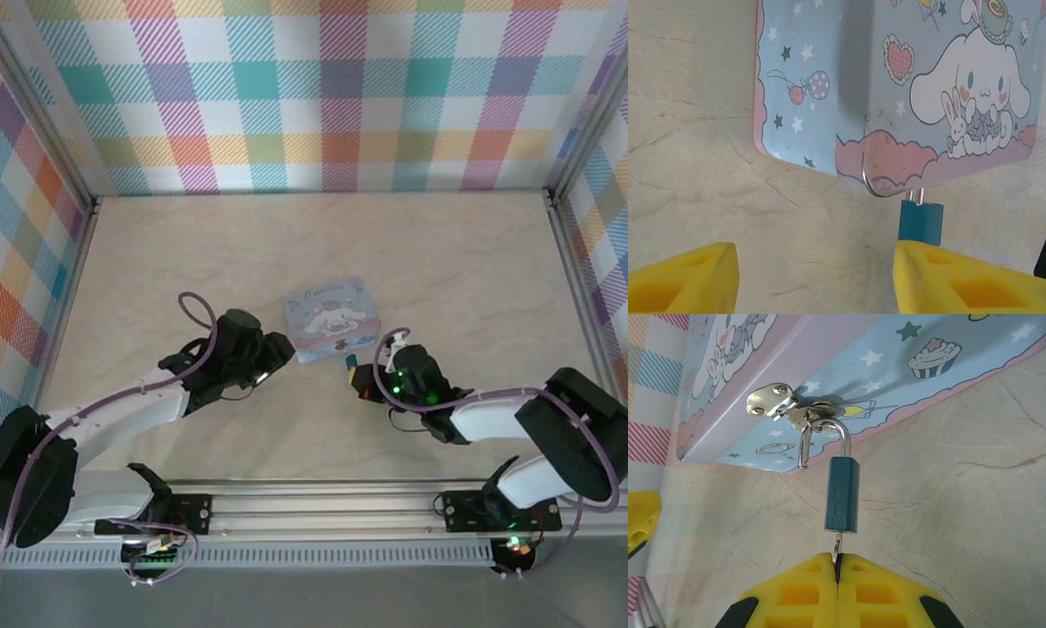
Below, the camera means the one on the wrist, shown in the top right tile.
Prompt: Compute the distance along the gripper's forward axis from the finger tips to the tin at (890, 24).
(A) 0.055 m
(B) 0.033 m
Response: A

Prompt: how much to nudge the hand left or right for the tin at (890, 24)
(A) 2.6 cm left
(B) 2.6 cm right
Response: B

